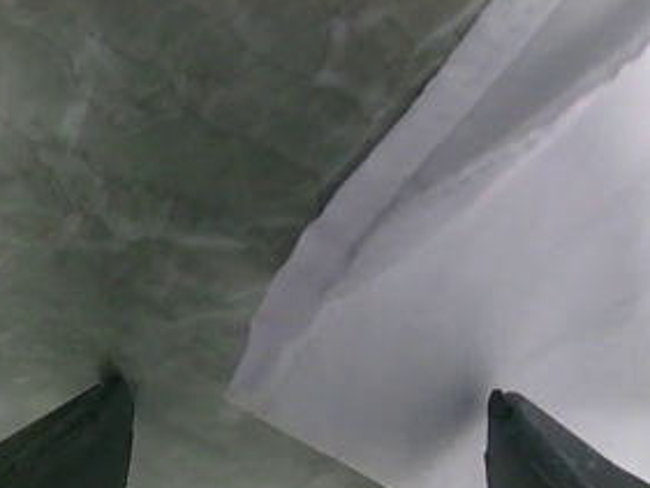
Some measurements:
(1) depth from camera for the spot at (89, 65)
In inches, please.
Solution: about 4.5 inches
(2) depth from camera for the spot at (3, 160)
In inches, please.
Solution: about 4.8 inches
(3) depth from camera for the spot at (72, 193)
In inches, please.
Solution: about 4.9 inches
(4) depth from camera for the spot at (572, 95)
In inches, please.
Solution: about 4.8 inches
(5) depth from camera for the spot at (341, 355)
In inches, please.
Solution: about 5.8 inches
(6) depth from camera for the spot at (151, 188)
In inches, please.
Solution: about 4.9 inches
